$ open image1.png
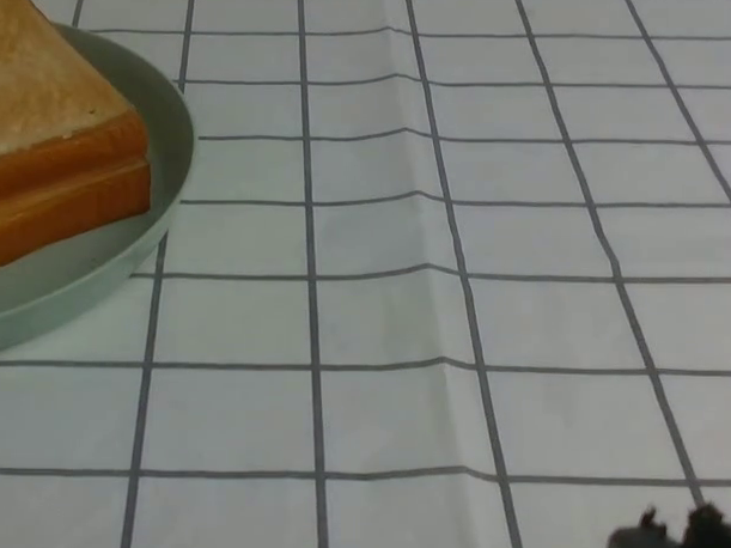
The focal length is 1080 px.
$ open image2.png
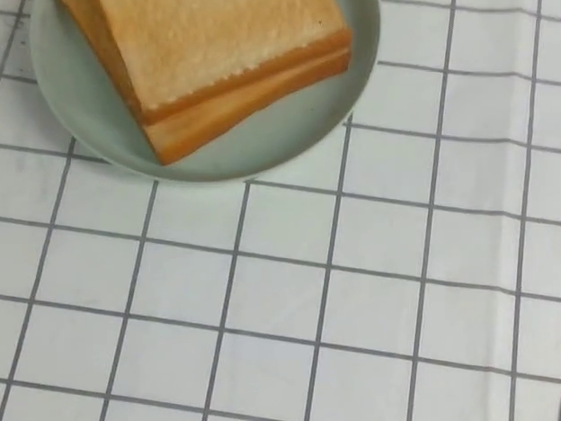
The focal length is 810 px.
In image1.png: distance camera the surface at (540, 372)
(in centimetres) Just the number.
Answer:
31.3
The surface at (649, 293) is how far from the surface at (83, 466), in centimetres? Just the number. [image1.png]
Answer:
17.8
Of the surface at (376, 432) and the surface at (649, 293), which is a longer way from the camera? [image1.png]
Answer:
surface at (649, 293)
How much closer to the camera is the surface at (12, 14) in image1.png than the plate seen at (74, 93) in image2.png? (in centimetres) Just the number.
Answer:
6.7
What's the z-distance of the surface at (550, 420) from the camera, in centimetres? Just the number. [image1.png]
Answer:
29.9
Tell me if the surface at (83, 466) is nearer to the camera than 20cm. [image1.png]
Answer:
No.
